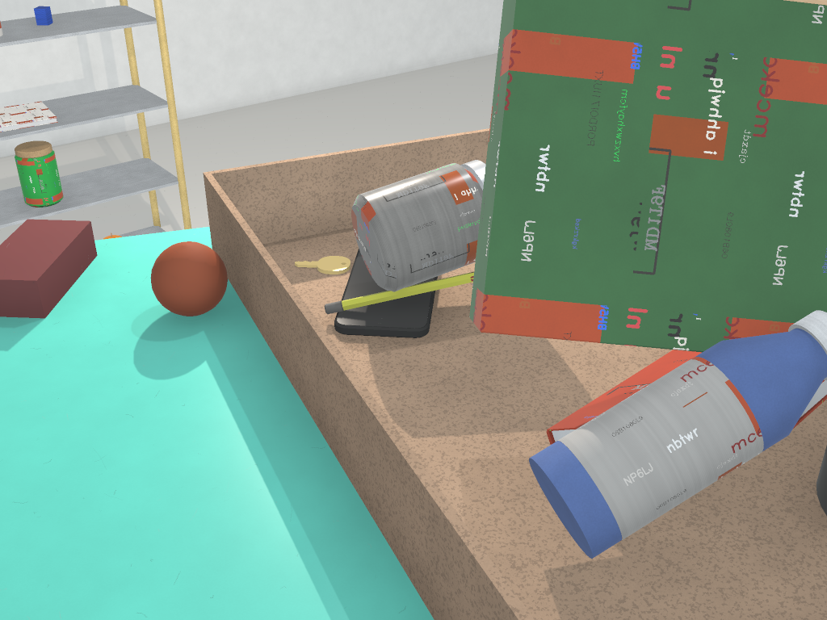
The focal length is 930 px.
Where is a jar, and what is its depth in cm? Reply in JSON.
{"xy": [420, 224], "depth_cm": 66.4}
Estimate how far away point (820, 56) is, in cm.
50.2
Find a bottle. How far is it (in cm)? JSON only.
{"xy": [682, 433], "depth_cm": 39.7}
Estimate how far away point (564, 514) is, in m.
0.414
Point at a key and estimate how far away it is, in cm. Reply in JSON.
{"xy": [328, 265], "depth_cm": 77.7}
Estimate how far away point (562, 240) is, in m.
0.508
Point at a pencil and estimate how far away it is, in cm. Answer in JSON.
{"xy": [399, 293], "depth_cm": 69.3}
